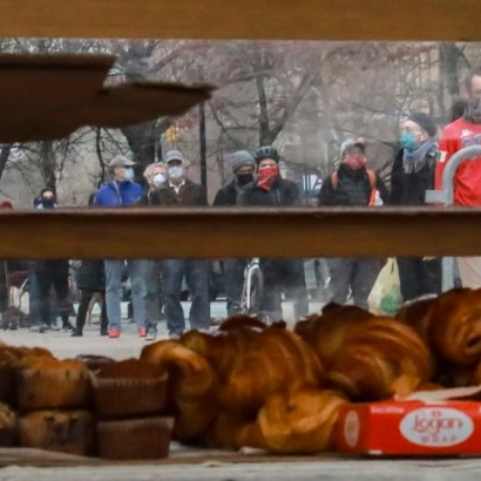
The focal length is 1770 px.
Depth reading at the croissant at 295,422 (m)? around 1.88 m
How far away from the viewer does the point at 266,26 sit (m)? around 1.76 m
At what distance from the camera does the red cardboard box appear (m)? around 1.85 m
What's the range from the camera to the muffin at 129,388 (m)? around 1.90 m
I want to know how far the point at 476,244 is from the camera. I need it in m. around 1.85 m
